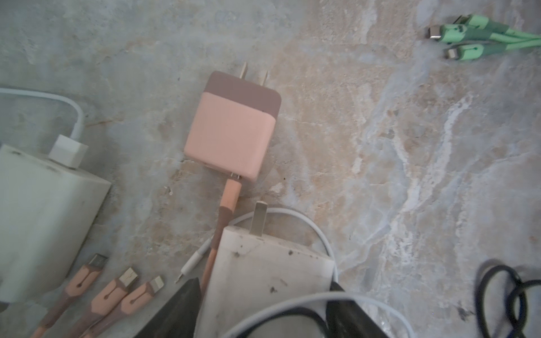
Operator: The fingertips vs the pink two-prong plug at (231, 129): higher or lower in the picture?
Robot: lower
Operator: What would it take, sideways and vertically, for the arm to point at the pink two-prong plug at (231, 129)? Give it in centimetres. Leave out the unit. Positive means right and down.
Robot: (-1.4, -6.5)
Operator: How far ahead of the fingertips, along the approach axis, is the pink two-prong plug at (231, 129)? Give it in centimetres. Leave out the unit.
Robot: 3.7
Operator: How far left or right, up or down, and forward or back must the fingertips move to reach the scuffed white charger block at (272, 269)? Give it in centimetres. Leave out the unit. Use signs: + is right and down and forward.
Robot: (+0.5, -1.8, -0.4)
